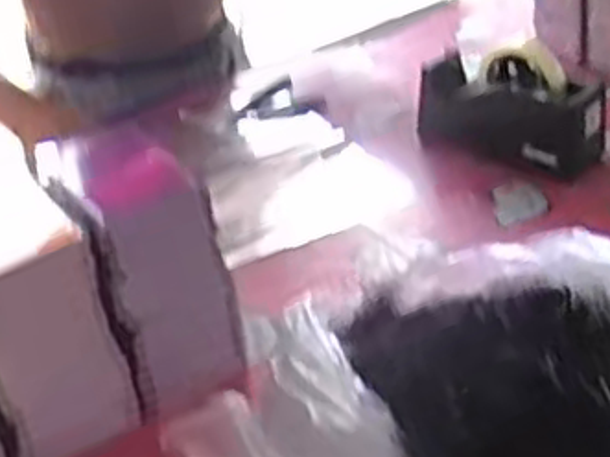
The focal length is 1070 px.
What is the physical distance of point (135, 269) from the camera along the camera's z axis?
2.702 ft

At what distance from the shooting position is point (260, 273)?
105.5cm

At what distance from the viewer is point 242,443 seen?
73.4 cm

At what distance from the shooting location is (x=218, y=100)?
1.46m

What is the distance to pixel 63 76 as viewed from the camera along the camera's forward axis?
1379 mm

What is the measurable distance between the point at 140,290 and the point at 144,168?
0.301 feet

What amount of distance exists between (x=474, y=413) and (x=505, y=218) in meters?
0.41

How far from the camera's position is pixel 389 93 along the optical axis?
1311 millimetres

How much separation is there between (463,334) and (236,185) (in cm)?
48.5

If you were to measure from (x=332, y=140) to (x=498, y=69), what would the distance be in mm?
204

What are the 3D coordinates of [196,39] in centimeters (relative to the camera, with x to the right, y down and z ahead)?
(-14.2, -25.2, 143.1)

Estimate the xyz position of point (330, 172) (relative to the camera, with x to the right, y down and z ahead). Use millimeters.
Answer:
(29, -61, 1152)

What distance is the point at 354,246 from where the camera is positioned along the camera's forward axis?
1.04m

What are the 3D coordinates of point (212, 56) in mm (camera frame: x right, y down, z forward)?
(-122, -233, 1450)

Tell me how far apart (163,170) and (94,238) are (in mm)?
70

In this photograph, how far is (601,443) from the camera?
697mm

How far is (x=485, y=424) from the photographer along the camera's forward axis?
701 mm
